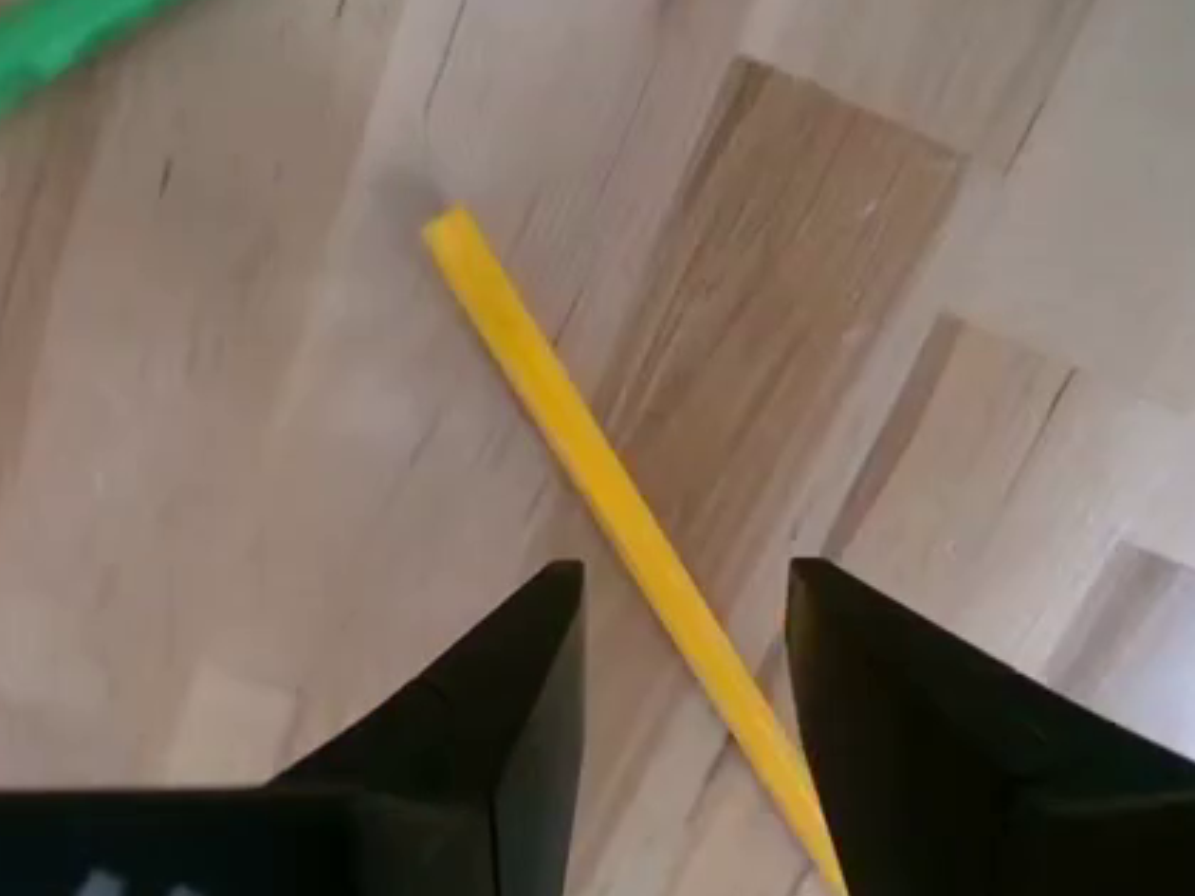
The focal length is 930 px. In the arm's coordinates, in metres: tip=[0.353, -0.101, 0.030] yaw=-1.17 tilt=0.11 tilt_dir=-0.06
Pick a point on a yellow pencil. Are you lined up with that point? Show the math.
Yellow pencil: at (635, 536)
Where the gripper would land: (664, 492)
Offset right in the picture ≈ -0.005 m
Offset up in the picture ≈ -0.006 m
Picture right, in the arm's axes = (cos(yaw), sin(yaw)) = (cos(-1.17), sin(-1.17)) = (0.390, -0.921)
Picture up, in the arm's axes = (-sin(yaw), cos(yaw)) = (0.921, 0.390)
Move = offset right × picture right + offset up × picture up = -0.005 × (0.390, -0.921) + (-0.006) × (0.921, 0.390) = (-0.007, 0.002) m
New position = tip + move = (0.353, -0.101) + (-0.007, 0.002) = (0.346, -0.099) m
Length of the move = √((-0.007)² + 0.002²) = 0.007 m
Lined up (within 0.02 m)? 0.007 < 0.02, so yes
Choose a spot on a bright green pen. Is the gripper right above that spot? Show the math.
Bright green pen: at (83, 38)
Where the gripper would land: (664, 492)
Offset right in the picture ≈ -0.079 m
Offset up in the picture ≈ 0.066 m
Picture right, in the arm's axes = (cos(yaw), sin(yaw)) = (cos(-1.17), sin(-1.17)) = (0.390, -0.921)
Picture up, in the arm's axes = (-sin(yaw), cos(yaw)) = (0.921, 0.390)
Move = offset right × picture right + offset up × picture up = -0.079 × (0.390, -0.921) + 0.066 × (0.921, 0.390) = (0.030, 0.098) m
New position = tip + move = (0.353, -0.101) + (0.030, 0.098) = (0.383, -0.003) m
Length of the move = √(0.030² + 0.098²) = 0.102 m
Lined up (within 0.02 m)? 0.102 ≥ 0.02, so no
